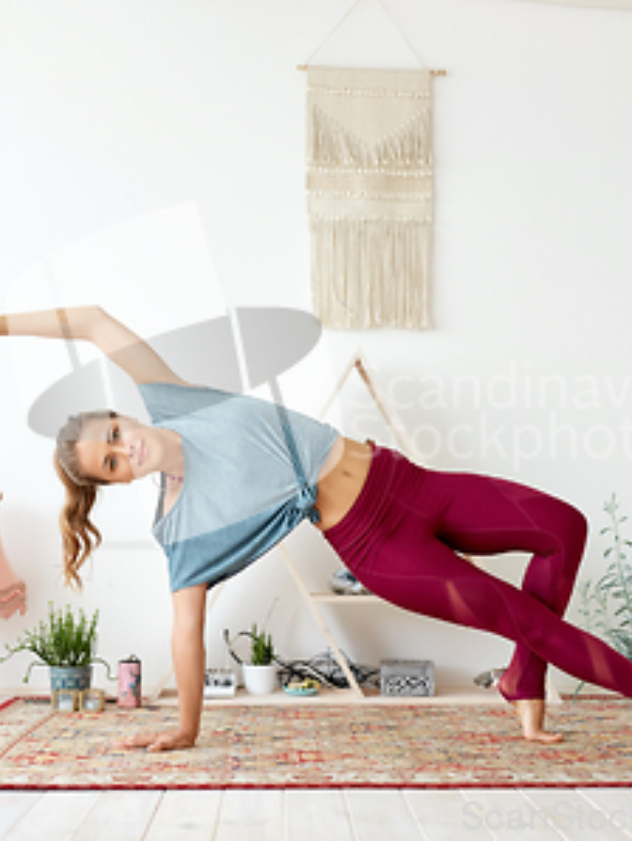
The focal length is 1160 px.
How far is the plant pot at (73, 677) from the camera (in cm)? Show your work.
Opposite edges: (49, 678), (91, 677)
True size ≈ 13.2 cm
Size in the image = sqrt((91 - 49)^2 + (678 - 677)^2) = 42 px
Distance from the camera = focal length * true size / size in the image = 1160 * 13.2 / 42 = 364.6 cm
